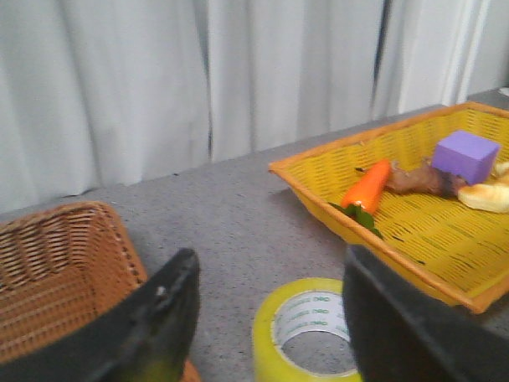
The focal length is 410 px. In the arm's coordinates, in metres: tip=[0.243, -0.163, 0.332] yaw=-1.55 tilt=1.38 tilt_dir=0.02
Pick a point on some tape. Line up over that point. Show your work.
Tape: at (305, 305)
Going straight down, the gripper lands: below the picture
Offset right in the picture ≈ 0.042 m
Offset up in the picture ≈ 0.173 m
Picture right, in the arm's axes = (cos(yaw), sin(yaw)) = (cos(-1.55), sin(-1.55)) = (0.021, -1.000)
Picture up, in the arm's axes = (-sin(yaw), cos(yaw)) = (1.000, 0.021)
Move = offset right · picture right + offset up · picture up = 0.042 · (0.021, -1.000) + 0.173 · (1.000, 0.021) = (0.174, -0.038) m
New position = tip + move = (0.243, -0.163) + (0.174, -0.038) = (0.417, -0.201) m
Length of the move = √(0.174² + (-0.038)²) = 0.178 m
Already lined up (within 0.02 m)? 0.178 ≥ 0.02, so no
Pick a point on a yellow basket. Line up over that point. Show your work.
Yellow basket: at (460, 253)
Going straight down, the gripper lands: below the picture
Offset right in the picture ≈ 0.221 m
Offset up in the picture ≈ 0.263 m
Picture right, in the arm's axes = (cos(yaw), sin(yaw)) = (cos(-1.55), sin(-1.55)) = (0.021, -1.000)
Picture up, in the arm's axes = (-sin(yaw), cos(yaw)) = (1.000, 0.021)
Move = offset right · picture right + offset up · picture up = 0.221 · (0.021, -1.000) + 0.263 · (1.000, 0.021) = (0.268, -0.215) m
New position = tip + move = (0.243, -0.163) + (0.268, -0.215) = (0.511, -0.378) m
Length of the move = √(0.268² + (-0.215)²) = 0.344 m
Already lined up (within 0.02 m)? 0.344 ≥ 0.02, so no
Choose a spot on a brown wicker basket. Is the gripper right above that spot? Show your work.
Brown wicker basket: at (60, 282)
Going straight down, the gripper lands: below the picture
Offset right in the picture ≈ -0.198 m
Offset up in the picture ≈ 0.220 m
Picture right, in the arm's axes = (cos(yaw), sin(yaw)) = (cos(-1.55), sin(-1.55)) = (0.021, -1.000)
Picture up, in the arm's axes = (-sin(yaw), cos(yaw)) = (1.000, 0.021)
Move = offset right · picture right + offset up · picture up = -0.198 · (0.021, -1.000) + 0.220 · (1.000, 0.021) = (0.216, 0.203) m
New position = tip + move = (0.243, -0.163) + (0.216, 0.203) = (0.459, 0.040) m
Length of the move = √(0.216² + 0.203²) = 0.296 m
Lined up (within 0.02 m)? 0.296 ≥ 0.02, so no
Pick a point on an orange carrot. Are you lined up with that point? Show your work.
Orange carrot: at (365, 193)
Going straight down, the gripper lands: below the picture
Offset right in the picture ≈ 0.125 m
Offset up in the picture ≈ 0.329 m
Picture right, in the arm's axes = (cos(yaw), sin(yaw)) = (cos(-1.55), sin(-1.55)) = (0.021, -1.000)
Picture up, in the arm's axes = (-sin(yaw), cos(yaw)) = (1.000, 0.021)
Move = offset right · picture right + offset up · picture up = 0.125 · (0.021, -1.000) + 0.329 · (1.000, 0.021) = (0.332, -0.118) m
New position = tip + move = (0.243, -0.163) + (0.332, -0.118) = (0.575, -0.281) m
Length of the move = √(0.332² + (-0.118)²) = 0.352 m
Lined up (within 0.02 m)? 0.352 ≥ 0.02, so no
